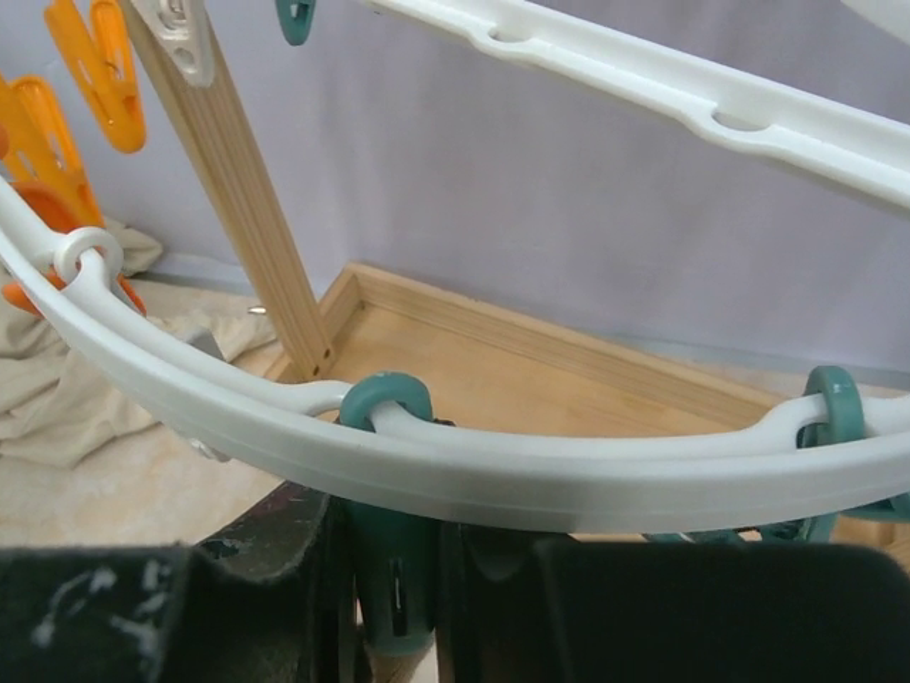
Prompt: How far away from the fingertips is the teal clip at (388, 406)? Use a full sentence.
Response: The teal clip at (388, 406) is located 56 millimetres from the end effector's fingertips.

